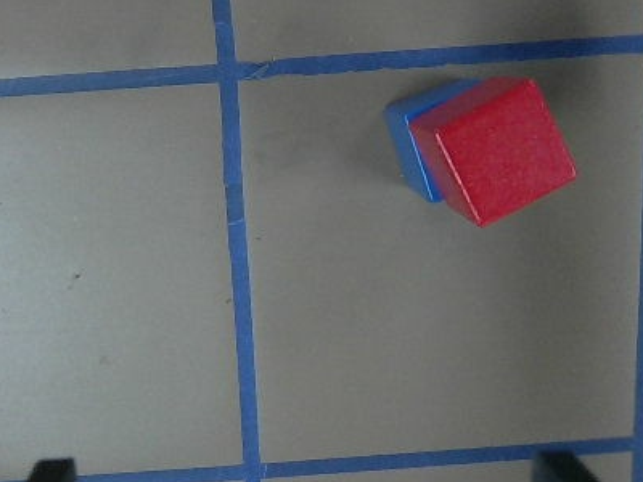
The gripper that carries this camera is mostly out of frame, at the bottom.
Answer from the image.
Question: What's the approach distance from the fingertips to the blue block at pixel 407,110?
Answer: Something like 8.9 in.

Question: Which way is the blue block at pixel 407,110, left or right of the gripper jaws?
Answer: Right, judging by the image.

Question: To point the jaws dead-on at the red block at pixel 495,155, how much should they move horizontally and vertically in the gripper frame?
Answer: Move the gripper 3.8 in right and 2.3 in up.

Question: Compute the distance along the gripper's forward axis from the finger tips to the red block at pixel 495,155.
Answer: Roughly 6.8 in.

